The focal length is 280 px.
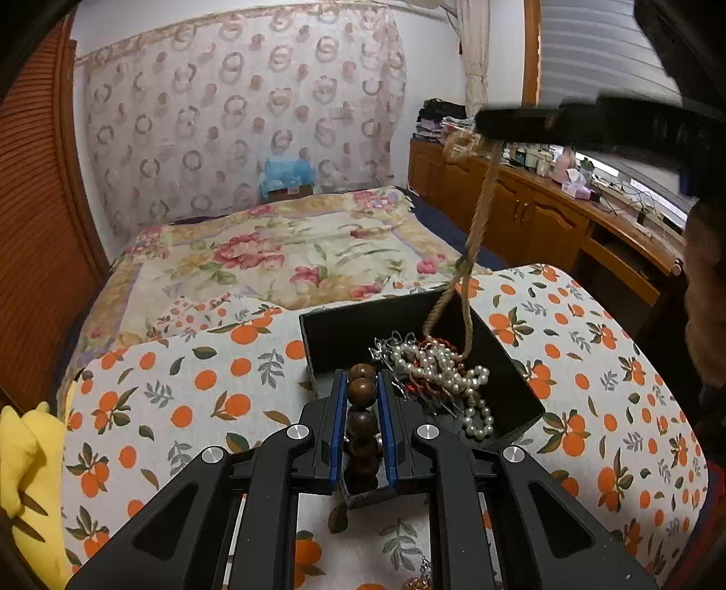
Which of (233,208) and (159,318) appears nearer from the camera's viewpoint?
(159,318)

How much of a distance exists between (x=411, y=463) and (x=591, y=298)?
41.7cm

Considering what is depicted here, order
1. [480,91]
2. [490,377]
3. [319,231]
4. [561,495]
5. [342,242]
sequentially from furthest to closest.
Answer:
1. [480,91]
2. [319,231]
3. [342,242]
4. [490,377]
5. [561,495]

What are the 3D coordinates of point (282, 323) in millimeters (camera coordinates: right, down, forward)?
(-77, 14, 260)

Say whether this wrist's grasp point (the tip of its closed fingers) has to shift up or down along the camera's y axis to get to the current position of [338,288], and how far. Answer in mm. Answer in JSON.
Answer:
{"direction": "up", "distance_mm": 90}

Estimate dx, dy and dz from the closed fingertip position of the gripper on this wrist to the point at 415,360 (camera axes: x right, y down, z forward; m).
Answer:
(0.040, 0.004, 0.076)

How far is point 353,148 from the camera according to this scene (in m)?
1.774

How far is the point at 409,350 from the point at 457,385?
0.150ft

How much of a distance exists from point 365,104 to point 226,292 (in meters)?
1.673

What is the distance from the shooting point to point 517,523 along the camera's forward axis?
0.137ft

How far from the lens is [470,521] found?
0.144 feet

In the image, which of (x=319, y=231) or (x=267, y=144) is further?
(x=267, y=144)

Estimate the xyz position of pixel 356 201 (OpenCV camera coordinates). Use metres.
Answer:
(-0.028, -0.510, 1.262)

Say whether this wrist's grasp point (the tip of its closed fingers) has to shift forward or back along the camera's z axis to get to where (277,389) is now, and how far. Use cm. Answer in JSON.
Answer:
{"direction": "forward", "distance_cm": 8.0}

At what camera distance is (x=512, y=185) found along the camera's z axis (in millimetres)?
1217

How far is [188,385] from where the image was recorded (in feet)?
0.665

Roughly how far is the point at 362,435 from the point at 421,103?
2.337 m

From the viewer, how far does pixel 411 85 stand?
1584mm

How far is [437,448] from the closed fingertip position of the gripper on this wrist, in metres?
0.065

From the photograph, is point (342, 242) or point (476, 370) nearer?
point (476, 370)

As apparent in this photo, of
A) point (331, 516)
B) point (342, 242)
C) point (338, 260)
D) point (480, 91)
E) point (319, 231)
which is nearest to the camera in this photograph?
point (331, 516)

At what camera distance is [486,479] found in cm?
6.2

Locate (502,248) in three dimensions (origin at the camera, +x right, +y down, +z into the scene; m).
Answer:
(0.792, -0.339, 1.410)

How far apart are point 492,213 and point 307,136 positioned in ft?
4.315

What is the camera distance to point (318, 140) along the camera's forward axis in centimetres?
168.6

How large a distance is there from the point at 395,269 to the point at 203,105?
165.5 cm

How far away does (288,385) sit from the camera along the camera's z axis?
21.3cm
